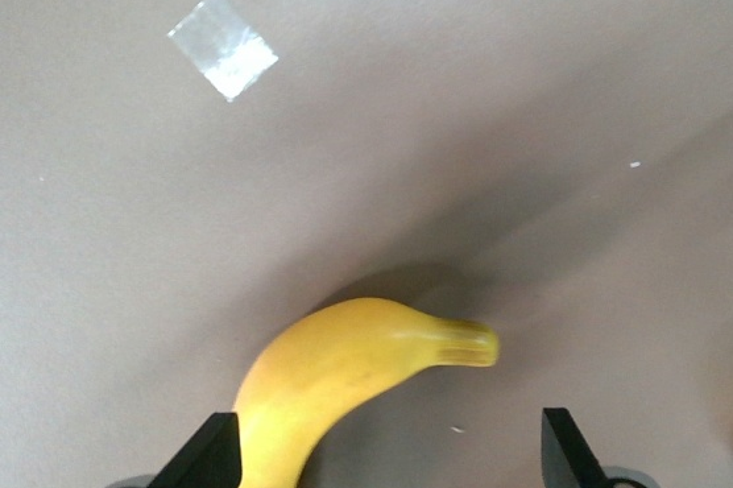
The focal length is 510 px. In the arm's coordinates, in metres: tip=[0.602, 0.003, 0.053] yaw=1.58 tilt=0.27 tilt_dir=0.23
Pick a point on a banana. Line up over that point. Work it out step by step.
Banana: at (352, 348)
Spot straight below the gripper: (393, 372)
Gap right in the picture ~ -0.015 m
Gap up in the picture ~ 0.011 m
Picture right, in the arm's axes = (cos(yaw), sin(yaw)) = (cos(1.58), sin(1.58)) = (-0.009, 1.000)
Picture up, in the arm's axes = (-sin(yaw), cos(yaw)) = (-1.000, -0.009)
Move = gap right * picture right + gap up * picture up = -0.015 * (-0.009, 1.000) + 0.011 * (-1.000, -0.009) = (-0.011, -0.015) m
Target = tip + move = (0.602, 0.003) + (-0.011, -0.015) = (0.591, -0.012) m
Distance to move = sqrt((-0.011)**2 + (-0.015)**2) = 0.019 m
Lined up before the move (within 0.02 m)? 0.019 < 0.02, so yes
